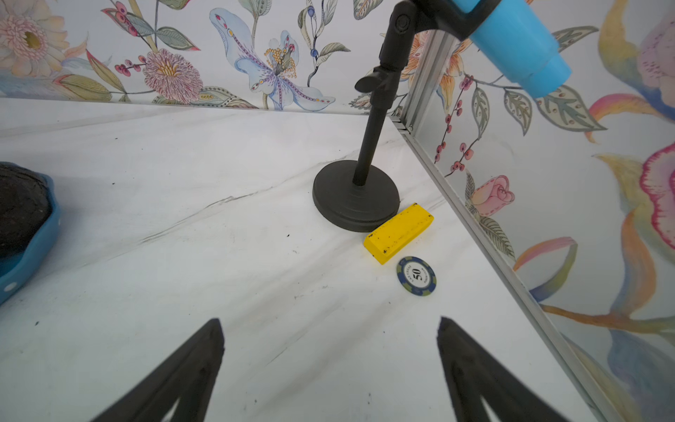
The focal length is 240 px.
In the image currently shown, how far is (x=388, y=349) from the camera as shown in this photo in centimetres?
19.4

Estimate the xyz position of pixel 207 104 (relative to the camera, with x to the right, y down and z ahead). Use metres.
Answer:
(-0.233, -0.173, 0.453)

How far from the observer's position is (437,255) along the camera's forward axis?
0.872 feet

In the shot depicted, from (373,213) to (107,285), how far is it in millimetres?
254

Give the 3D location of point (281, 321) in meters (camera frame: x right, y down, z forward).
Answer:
(-0.040, 0.093, 0.197)

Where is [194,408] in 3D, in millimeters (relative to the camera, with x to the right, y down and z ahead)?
(-45, 65, 80)

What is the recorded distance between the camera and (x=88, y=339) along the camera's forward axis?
0.559 feet

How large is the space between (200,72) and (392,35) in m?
0.366

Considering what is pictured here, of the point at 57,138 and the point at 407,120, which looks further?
the point at 407,120

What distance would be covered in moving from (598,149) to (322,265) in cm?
30.4

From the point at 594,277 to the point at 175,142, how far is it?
1.736ft

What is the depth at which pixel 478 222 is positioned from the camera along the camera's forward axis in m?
0.383

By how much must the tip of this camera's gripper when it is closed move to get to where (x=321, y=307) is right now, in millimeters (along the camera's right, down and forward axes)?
(-8, 36, 114)

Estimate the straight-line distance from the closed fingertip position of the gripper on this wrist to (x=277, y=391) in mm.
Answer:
108

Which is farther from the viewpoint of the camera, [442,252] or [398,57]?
[442,252]

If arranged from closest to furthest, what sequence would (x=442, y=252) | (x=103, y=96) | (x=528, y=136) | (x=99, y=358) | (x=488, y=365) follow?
(x=488, y=365)
(x=99, y=358)
(x=442, y=252)
(x=528, y=136)
(x=103, y=96)

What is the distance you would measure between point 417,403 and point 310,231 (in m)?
0.165

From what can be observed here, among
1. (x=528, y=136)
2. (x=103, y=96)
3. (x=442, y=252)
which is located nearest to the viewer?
(x=442, y=252)

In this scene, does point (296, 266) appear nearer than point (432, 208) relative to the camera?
Yes

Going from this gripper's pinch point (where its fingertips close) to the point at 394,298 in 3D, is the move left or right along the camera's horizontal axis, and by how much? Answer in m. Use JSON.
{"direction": "right", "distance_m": 0.061}

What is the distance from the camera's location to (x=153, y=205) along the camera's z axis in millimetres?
258

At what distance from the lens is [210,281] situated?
21.1 centimetres

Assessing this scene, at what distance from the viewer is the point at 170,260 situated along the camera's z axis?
219 mm

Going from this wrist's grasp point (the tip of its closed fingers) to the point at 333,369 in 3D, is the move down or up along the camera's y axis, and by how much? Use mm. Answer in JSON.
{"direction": "down", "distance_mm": 68}

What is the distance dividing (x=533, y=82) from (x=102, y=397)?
35.8cm

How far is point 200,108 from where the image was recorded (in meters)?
0.408

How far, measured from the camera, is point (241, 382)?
0.166 metres
